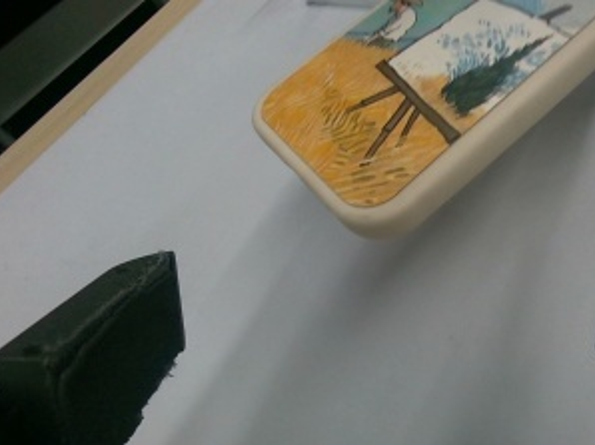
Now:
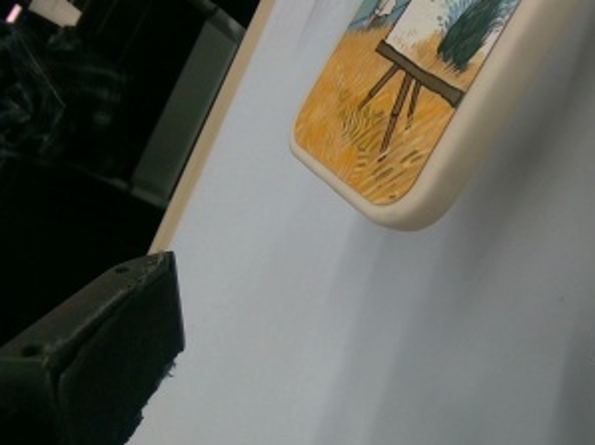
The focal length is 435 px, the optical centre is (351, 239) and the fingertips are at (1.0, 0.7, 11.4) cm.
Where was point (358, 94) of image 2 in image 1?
[348, 98]
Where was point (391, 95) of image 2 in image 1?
[386, 111]
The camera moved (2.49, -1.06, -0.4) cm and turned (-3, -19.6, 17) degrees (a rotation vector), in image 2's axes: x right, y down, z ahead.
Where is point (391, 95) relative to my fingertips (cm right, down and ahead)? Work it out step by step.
Match in image 1: (386, 111)
Lens distortion: small
With the camera's turn undone = (386, 111) rotated by (3, 19.6, -17) degrees = (498, 47)
Disparity in x = 498 − 391 = 107 px
Pixels from centre = 498 − 351 = 147 px
Depth = (focal length × move right − pixels from centre × move ahead) ÷ disparity = (435 × 2.49 − 147 × (-0.4)) ÷ 107 = (1083.15 − (-58.8)) ÷ 107 = 1141.95 ÷ 107 = 10.7 cm
Right of the camera = (x − centre x) × depth ÷ focal length = (391 − 351) × 10.7 ÷ 435 = 1.0 cm
Down from the camera = (y − centre y) × depth ÷ focal length = (95 − 239) × 10.7 ÷ 435 = -3.5 cm
Offset = (right, down, depth) − fingertips = (1.0, -3.5, 10.7) − (1.0, 0.7, 11.4) = (0.0, -4.2, -0.7) cm
Between the fingers? no
